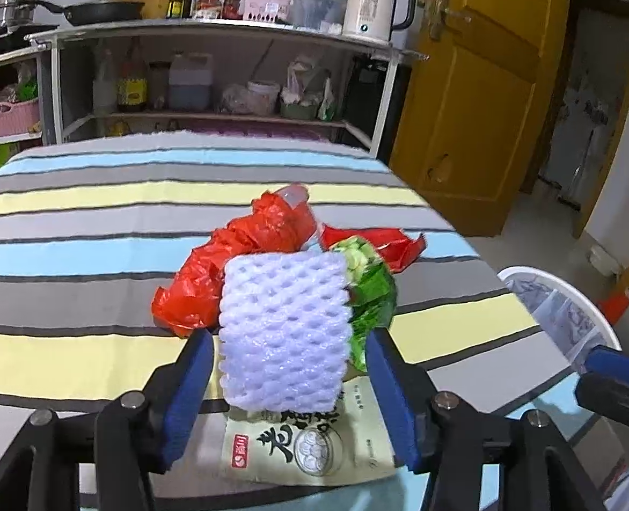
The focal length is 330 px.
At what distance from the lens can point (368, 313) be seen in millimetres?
164

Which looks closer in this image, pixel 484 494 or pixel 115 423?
pixel 115 423

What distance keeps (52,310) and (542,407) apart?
0.34 metres

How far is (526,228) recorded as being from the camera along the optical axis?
1822mm

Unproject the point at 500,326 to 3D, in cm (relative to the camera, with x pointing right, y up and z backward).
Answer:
(15.5, -5.9, -23.9)

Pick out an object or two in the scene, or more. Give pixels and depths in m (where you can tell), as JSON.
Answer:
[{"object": "striped table", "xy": [23, 267], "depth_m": 0.183}, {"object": "white foam fruit net", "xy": [285, 328]}, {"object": "green wrapper", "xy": [371, 291], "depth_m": 0.157}, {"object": "red plastic bag", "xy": [207, 271], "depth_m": 0.178}, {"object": "beige food packet", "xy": [308, 443], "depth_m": 0.143}]

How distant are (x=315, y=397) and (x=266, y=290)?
0.05m

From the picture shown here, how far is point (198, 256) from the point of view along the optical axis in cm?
18.3

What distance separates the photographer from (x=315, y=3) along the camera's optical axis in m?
0.87

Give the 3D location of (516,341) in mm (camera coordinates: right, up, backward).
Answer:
(165, -70, -226)

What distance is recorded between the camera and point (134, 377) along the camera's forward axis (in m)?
0.15

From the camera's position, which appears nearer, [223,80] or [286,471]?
[286,471]

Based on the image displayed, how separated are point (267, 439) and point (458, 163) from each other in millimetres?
1332

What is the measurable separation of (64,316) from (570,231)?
2.96 meters

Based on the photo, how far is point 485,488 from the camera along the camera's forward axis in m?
0.13

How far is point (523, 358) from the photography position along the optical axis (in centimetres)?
21.2

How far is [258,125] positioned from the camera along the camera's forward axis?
1.17 m

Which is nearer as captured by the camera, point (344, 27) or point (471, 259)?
point (471, 259)
